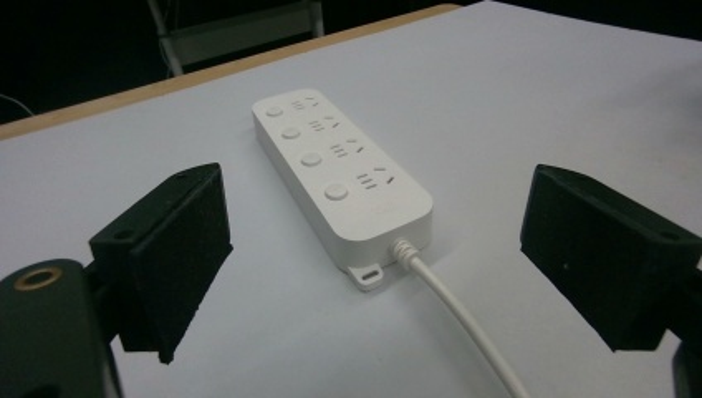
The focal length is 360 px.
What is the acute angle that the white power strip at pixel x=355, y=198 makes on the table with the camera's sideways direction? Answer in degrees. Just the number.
62
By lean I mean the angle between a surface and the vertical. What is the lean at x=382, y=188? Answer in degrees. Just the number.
90
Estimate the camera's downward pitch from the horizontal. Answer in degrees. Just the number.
41
